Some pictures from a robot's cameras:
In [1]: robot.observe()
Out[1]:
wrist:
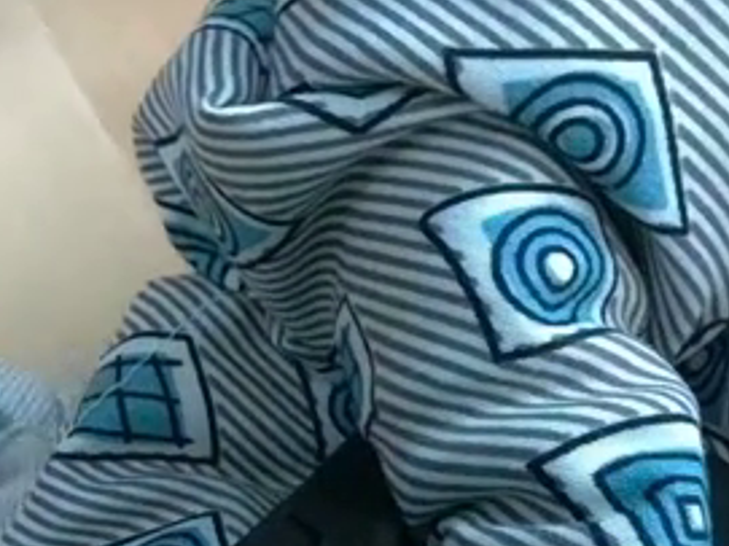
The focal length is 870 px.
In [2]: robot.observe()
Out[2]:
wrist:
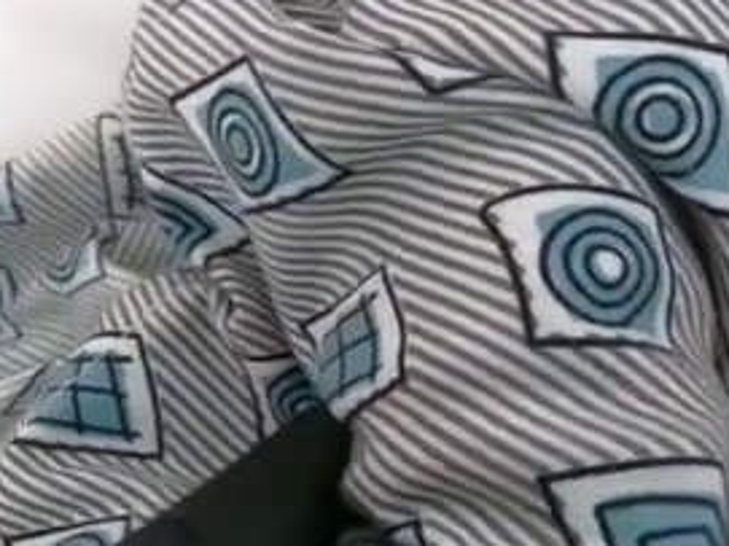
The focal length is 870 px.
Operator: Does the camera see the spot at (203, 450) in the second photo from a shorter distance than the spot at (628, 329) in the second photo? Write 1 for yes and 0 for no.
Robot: 0
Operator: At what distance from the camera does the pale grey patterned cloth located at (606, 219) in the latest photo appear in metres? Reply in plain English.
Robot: Its depth is about 0.077 meters.
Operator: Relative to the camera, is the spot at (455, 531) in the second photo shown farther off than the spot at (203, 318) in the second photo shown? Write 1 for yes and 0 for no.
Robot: 0
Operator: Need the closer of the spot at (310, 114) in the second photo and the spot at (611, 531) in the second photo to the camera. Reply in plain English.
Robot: The spot at (611, 531) in the second photo.
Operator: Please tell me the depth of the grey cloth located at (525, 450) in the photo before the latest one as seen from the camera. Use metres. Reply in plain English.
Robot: I'd say 0.077 meters.
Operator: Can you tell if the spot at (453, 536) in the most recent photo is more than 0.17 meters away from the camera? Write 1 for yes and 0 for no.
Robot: 0
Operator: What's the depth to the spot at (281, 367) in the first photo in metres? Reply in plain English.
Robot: Estimated at 0.105 meters.
